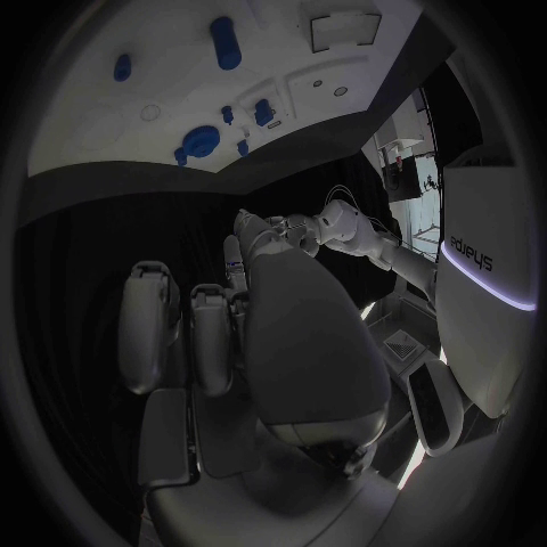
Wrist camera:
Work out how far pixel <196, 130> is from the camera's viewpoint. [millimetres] 173 mm
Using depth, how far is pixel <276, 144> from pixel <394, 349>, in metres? 3.01 m
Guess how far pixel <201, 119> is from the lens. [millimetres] 158 mm
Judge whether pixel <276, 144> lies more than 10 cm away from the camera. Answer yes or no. Yes
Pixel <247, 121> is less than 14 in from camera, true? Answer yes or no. Yes
